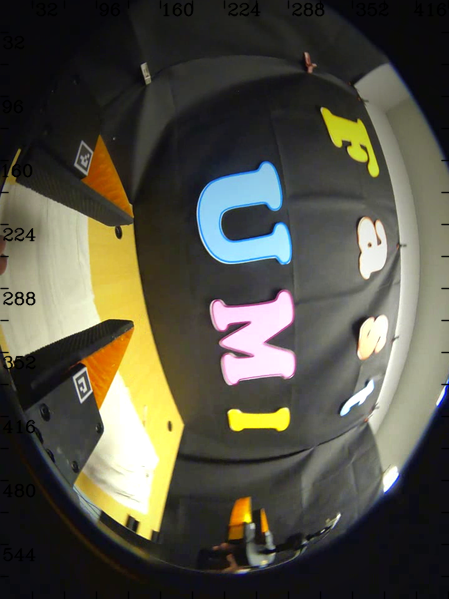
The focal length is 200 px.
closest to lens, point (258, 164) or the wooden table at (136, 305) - point (258, 164)
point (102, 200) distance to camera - 79mm
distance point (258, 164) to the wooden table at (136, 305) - 738mm
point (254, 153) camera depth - 472mm
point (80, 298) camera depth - 403mm
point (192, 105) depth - 445mm
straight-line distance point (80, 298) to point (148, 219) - 432mm
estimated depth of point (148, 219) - 678mm
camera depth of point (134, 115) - 446mm
